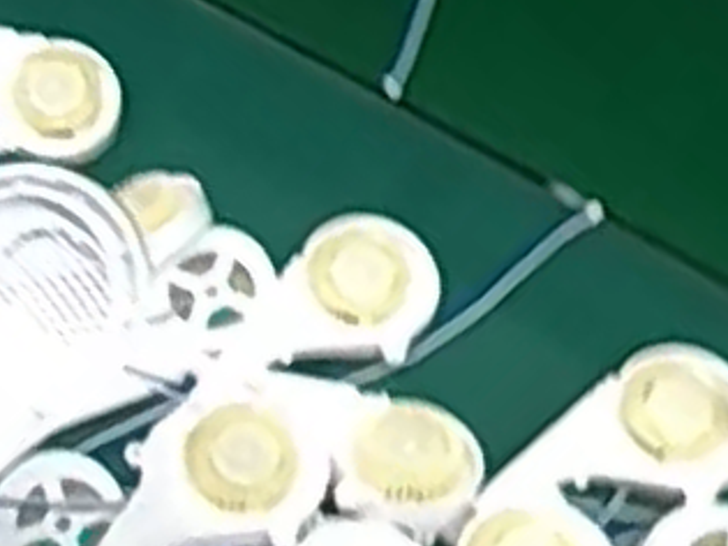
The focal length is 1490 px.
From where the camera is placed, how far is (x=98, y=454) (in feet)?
1.545

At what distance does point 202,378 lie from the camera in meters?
0.469

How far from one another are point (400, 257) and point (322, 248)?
2.6 centimetres

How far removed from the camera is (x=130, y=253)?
31.5 cm

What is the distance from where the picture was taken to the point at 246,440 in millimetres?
446

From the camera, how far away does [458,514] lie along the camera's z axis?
459 millimetres

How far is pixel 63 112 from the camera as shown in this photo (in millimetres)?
516

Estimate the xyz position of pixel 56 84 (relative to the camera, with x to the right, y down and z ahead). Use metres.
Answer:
(-0.109, -0.067, 0.519)

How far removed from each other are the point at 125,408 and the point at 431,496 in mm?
100

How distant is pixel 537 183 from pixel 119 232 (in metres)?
0.258

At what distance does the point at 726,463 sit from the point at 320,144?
0.556 feet

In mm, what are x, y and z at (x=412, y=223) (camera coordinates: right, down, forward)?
(16, -17, 518)

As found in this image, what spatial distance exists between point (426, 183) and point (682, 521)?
0.144 metres

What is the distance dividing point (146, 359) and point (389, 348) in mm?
79

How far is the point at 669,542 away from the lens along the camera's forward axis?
0.447 m

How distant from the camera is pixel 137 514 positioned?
0.430 metres

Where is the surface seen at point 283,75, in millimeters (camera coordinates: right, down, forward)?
(-30, -72, 543)

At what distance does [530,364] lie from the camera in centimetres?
49.9
